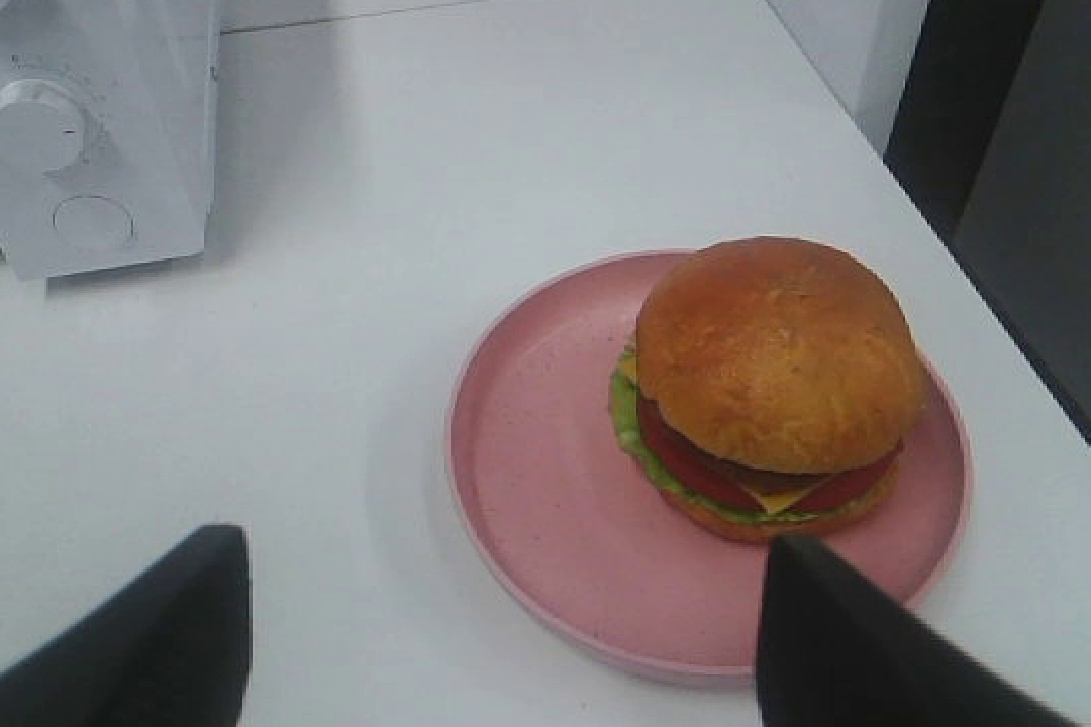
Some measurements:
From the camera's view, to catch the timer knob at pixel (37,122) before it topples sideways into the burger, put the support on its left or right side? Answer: right
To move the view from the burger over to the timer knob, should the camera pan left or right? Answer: left
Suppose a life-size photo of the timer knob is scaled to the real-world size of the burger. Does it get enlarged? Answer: yes
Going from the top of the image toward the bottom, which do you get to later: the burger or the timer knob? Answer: the burger
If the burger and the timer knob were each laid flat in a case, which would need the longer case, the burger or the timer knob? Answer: the burger
